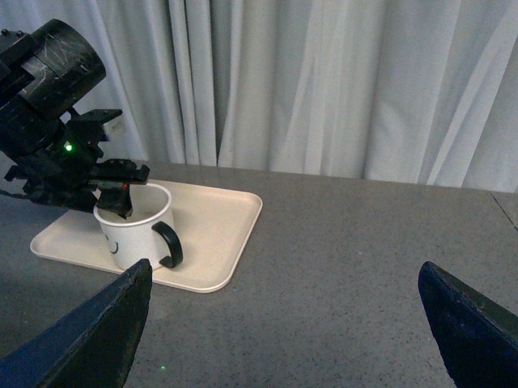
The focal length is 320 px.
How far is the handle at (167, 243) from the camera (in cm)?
41.5
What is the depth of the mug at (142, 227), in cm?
38.9
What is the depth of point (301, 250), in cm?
46.7
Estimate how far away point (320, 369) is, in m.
0.316
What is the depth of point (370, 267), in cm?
43.7
